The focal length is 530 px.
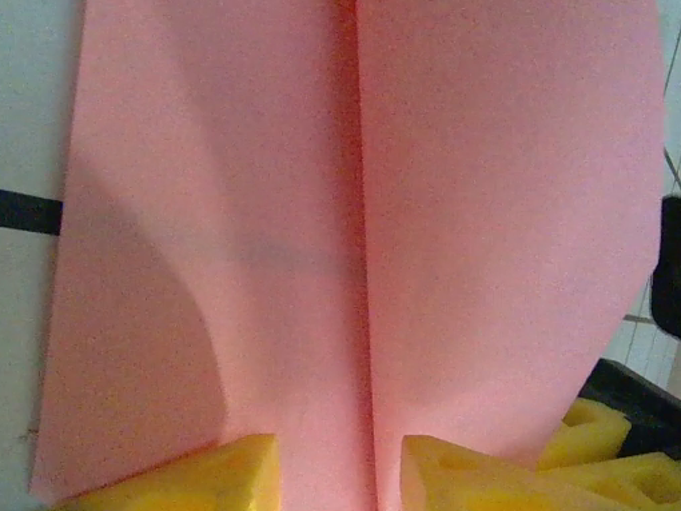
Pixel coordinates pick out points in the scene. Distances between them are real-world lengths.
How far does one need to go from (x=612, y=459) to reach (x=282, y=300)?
0.101 meters

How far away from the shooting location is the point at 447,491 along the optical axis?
0.070m

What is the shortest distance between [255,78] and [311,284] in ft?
0.123

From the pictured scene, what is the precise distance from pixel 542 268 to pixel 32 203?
0.296 feet

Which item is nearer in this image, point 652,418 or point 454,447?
point 454,447

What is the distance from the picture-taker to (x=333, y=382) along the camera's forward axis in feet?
0.349

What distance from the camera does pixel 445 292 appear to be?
10.4 centimetres

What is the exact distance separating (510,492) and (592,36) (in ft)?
0.261

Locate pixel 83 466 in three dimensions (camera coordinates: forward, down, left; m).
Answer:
(0.069, 0.028, 0.034)

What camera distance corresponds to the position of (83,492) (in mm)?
68

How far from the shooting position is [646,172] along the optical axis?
4.19 inches

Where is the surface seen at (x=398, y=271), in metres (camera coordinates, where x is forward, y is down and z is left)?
(0.103, 0.003, -0.011)

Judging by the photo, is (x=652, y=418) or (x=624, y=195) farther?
(x=652, y=418)

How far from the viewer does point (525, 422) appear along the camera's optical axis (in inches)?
4.69

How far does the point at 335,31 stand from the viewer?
88 mm

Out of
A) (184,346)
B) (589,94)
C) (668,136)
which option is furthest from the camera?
(668,136)

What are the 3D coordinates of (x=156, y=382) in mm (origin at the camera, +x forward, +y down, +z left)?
(75, 18, 27)

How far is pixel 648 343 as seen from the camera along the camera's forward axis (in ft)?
1.389

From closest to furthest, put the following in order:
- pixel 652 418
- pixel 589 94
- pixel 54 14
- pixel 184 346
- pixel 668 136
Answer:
1. pixel 54 14
2. pixel 184 346
3. pixel 589 94
4. pixel 652 418
5. pixel 668 136

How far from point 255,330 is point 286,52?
0.146 ft

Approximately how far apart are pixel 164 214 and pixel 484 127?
59 millimetres

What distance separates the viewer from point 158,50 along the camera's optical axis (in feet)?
0.216

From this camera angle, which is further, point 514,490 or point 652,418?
point 652,418
